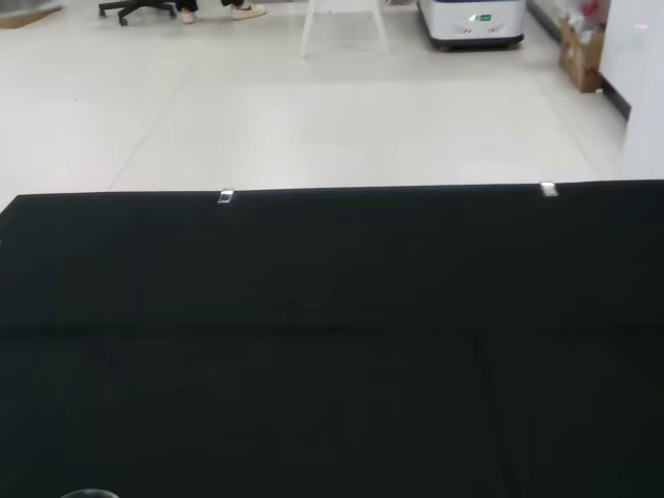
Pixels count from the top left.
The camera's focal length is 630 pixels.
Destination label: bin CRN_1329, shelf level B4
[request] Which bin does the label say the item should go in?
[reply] CRN_1329
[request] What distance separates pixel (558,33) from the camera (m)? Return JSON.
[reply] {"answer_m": 3.68}
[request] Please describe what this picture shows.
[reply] A table covered in black cloth, held by two clips at its far edge, stands in a room with a pale floor, where a chair base, someone's feet, a white wheeled machine and a cardboard box are visible in the background.
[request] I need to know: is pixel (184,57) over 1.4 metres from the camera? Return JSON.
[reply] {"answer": true}
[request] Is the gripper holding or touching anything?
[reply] No gripper fingers are clearly visible, and nothing can be seen being held.
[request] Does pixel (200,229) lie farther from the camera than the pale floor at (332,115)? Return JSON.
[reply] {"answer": false}
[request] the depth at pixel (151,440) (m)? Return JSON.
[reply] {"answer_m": 0.60}
